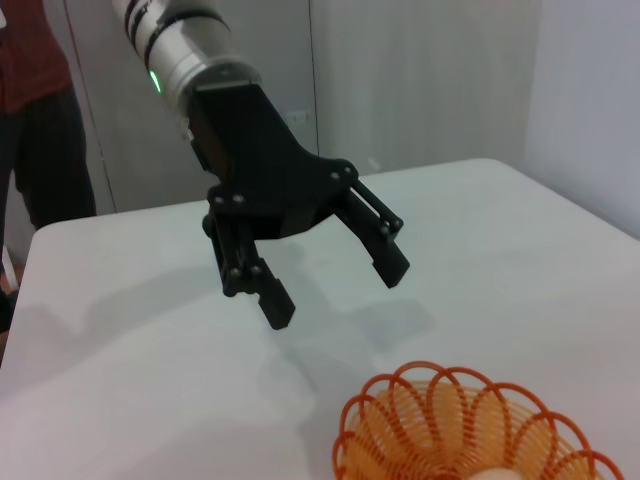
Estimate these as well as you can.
The spot at 416,148 appears at a camera distance of 4.4 ft.
As for the spot at 302,432 and the spot at 392,50, the farther away is the spot at 392,50.
Measured from the camera, the spot at 322,64 is 6.1 ft away.
Comparing how far the spot at 423,347 and the spot at 592,251 are from the camera, the farther is the spot at 592,251.
The spot at 191,166 sits 6.4 ft from the camera.
The distance from the spot at 392,50 to the spot at 592,251 is 2.9 ft.
